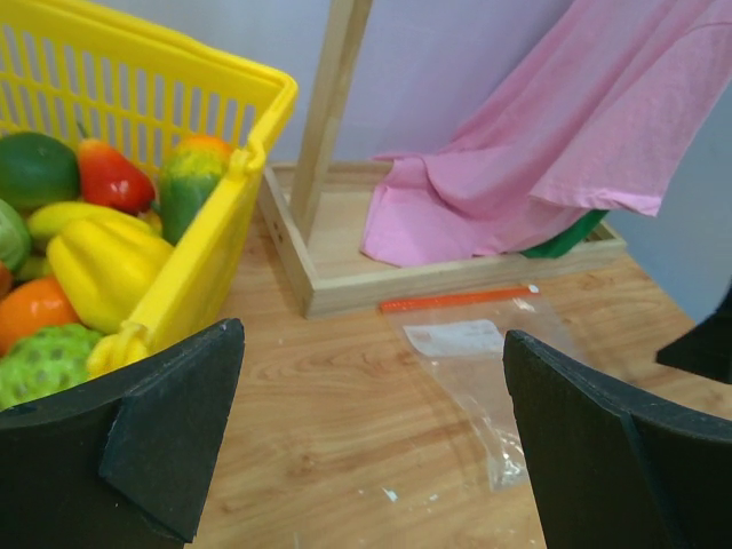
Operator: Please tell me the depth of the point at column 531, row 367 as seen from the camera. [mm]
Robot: The camera is 122mm from the point at column 531, row 367.
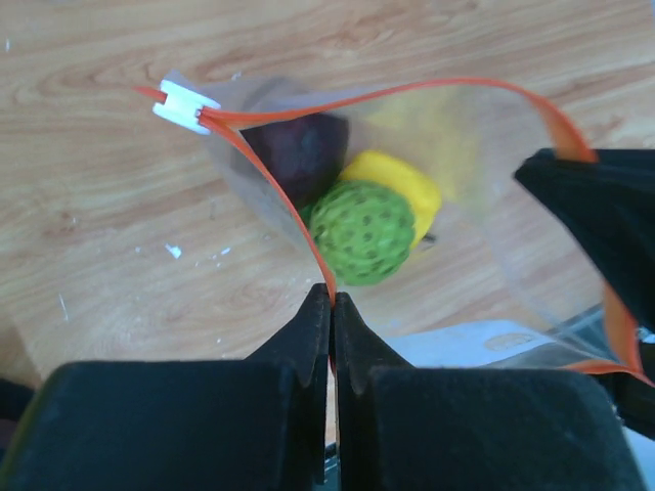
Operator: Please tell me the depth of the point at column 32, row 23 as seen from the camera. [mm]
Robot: The camera is 297mm from the point at column 32, row 23.
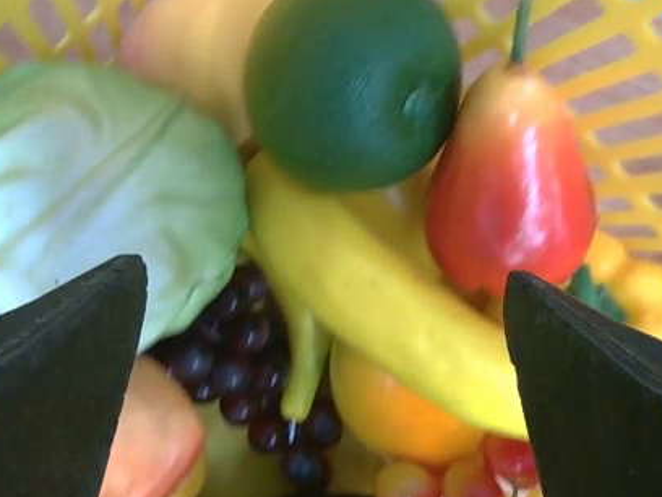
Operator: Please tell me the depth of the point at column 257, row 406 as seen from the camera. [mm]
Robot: The camera is 274mm from the point at column 257, row 406.
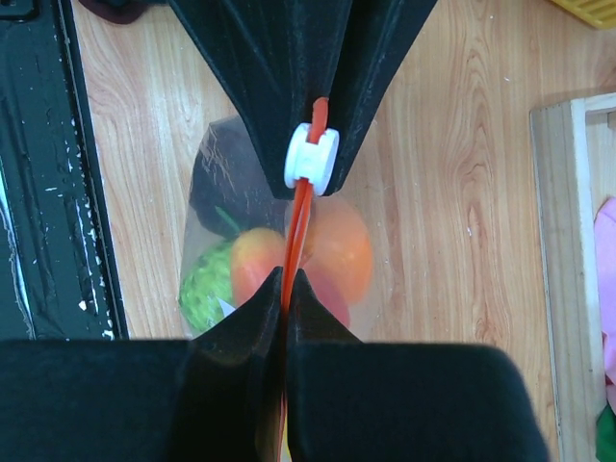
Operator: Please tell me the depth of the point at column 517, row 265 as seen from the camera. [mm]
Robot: The camera is 414mm from the point at column 517, row 265.
